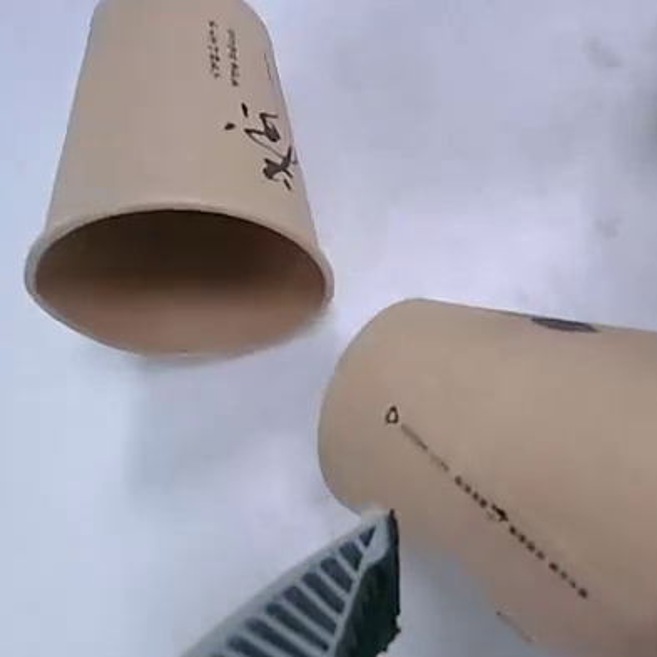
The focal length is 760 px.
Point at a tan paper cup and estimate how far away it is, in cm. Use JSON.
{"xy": [176, 246], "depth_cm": 21.4}
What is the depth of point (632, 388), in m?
0.121
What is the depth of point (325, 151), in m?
0.221
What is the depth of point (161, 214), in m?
0.212
